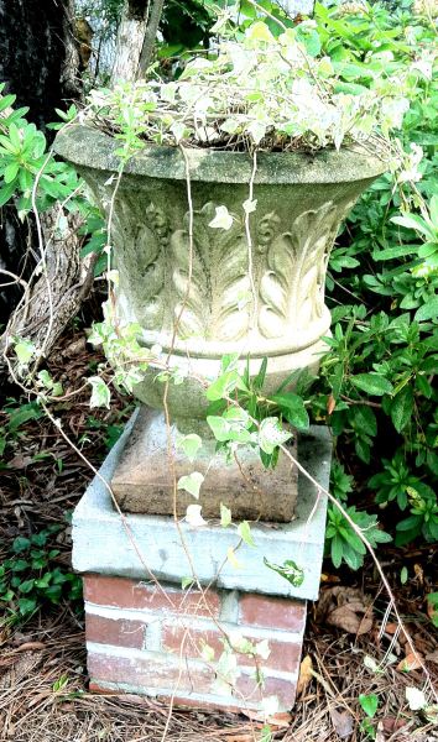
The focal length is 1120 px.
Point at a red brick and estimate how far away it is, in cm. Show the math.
Location: (217, 642)
Opposite edges: (163, 636), (298, 659)
Size in pixels = √((298 − 163)² + (659 − 636)²) = 137 px
True size ≈ 19.8 cm
Distance from the camera = focal length × true size / size in pixels = 1120 × 19.8 / 137 = 161.9 cm
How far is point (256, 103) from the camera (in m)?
1.389
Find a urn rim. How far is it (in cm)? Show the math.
Location: (219, 161)
Opposite edges: (53, 149), (385, 171)
Size in pixels = √((385 − 53)² + (171 − 149)²) = 333 px
True size ≈ 40.5 cm
Distance from the camera = focal length × true size / size in pixels = 1120 × 40.5 / 333 = 136.2 cm
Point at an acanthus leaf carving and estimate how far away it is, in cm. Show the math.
Location: (297, 272)
Opposite edges: (274, 336), (329, 202)
Size in pixels = √((329 − 274)² + (336 − 202)²) = 145 px
True size ≈ 19.4 cm
Distance from the camera = focal length × true size / size in pixels = 1120 × 19.4 / 145 = 149.8 cm
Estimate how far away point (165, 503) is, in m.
1.575
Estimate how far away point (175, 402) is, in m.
1.522
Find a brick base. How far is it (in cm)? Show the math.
Location: (193, 644)
Opposite edges: (87, 630), (300, 657)
Size in pixels = √((300 − 87)² + (657 − 630)²) = 215 px
True size ≈ 31.2 cm
Distance from the camera = focal length × true size / size in pixels = 1120 × 31.2 / 215 = 162.5 cm
